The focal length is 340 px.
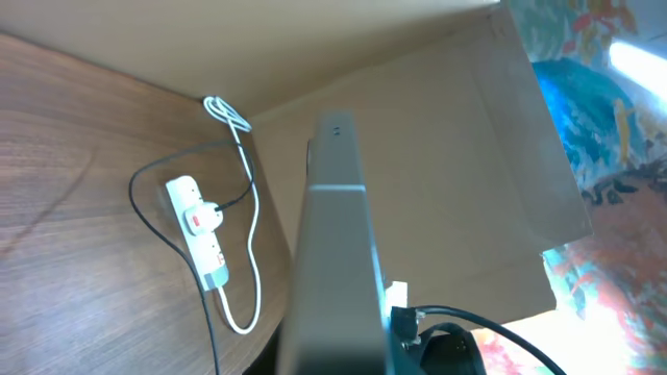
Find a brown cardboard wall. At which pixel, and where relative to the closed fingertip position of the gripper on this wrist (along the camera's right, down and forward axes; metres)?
[448, 156], offset (0.296, -0.115, 0.779)

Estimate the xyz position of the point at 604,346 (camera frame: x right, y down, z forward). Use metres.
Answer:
(1.686, 0.988, 2.086)

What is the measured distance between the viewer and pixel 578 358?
6.971 ft

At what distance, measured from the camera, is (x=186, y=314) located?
0.518 metres

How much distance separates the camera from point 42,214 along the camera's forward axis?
14.42 inches

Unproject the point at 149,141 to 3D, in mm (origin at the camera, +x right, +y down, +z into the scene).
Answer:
(-313, -79, 569)

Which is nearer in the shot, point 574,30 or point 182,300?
point 182,300

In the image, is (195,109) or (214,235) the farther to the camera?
(195,109)

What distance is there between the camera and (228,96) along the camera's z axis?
79.7cm

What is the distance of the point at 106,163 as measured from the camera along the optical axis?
18.51 inches

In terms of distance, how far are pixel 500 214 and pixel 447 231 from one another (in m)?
0.139

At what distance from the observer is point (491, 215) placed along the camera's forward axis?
0.866 meters

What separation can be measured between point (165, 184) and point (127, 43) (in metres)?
0.223

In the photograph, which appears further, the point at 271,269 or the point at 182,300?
the point at 271,269

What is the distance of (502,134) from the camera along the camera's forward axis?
2.777ft

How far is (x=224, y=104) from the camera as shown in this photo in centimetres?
82.7

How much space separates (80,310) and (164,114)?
0.379m

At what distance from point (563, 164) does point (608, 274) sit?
5.860 feet
